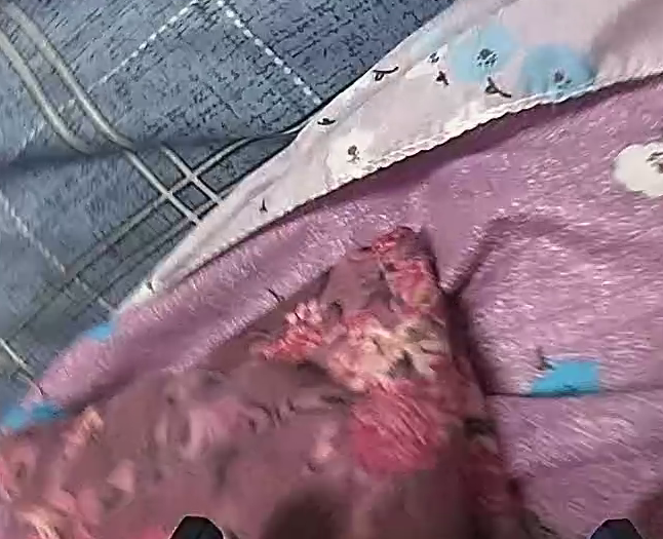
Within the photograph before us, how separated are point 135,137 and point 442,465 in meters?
0.19

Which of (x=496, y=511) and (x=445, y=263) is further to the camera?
(x=445, y=263)

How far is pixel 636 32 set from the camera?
157mm

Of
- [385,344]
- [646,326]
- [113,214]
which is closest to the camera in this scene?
[646,326]

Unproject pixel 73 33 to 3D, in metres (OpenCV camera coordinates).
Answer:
(-0.108, -0.100, 0.236)

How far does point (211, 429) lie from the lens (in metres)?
0.19

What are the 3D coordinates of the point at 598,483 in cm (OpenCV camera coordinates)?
(5.8, 4.6, 12.3)

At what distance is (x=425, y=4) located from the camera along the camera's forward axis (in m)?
0.22

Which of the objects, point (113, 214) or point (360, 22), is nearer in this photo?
point (360, 22)

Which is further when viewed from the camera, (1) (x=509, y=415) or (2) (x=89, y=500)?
(2) (x=89, y=500)

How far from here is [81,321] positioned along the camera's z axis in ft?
0.99

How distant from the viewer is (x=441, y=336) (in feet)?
0.54

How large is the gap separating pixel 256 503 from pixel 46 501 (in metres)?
0.13

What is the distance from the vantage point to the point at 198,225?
0.27m

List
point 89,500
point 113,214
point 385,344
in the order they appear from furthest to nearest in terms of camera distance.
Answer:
point 113,214 → point 89,500 → point 385,344

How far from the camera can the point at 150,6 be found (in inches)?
8.99

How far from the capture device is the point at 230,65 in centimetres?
23.6

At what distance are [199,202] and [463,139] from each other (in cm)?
12.8

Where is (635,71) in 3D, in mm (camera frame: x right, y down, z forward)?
(85, -59, 160)

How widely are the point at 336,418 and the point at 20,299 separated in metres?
0.21

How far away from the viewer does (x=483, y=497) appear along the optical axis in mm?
136

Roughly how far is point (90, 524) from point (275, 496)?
9.1cm

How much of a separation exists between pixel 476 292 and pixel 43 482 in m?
0.20
